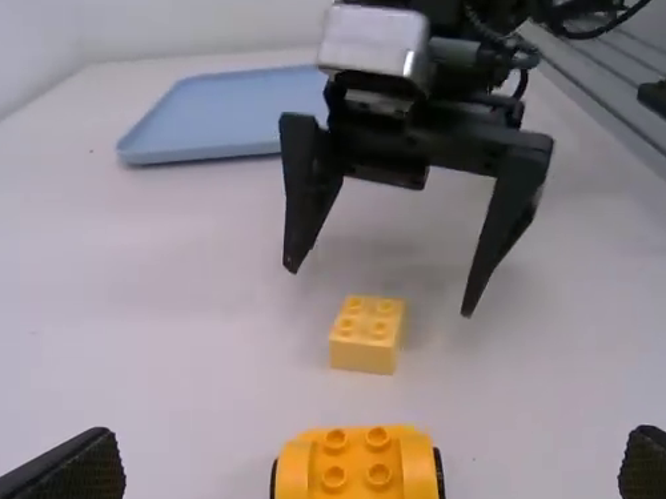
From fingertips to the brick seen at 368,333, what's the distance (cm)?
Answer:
15.5 cm
